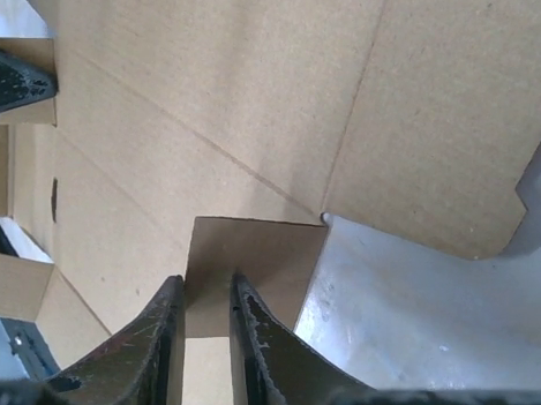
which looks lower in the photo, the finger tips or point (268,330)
Point (268,330)
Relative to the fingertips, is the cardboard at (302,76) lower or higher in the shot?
Higher
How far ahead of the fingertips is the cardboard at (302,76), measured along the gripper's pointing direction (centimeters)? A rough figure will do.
4 cm
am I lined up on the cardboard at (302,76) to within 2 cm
Nope
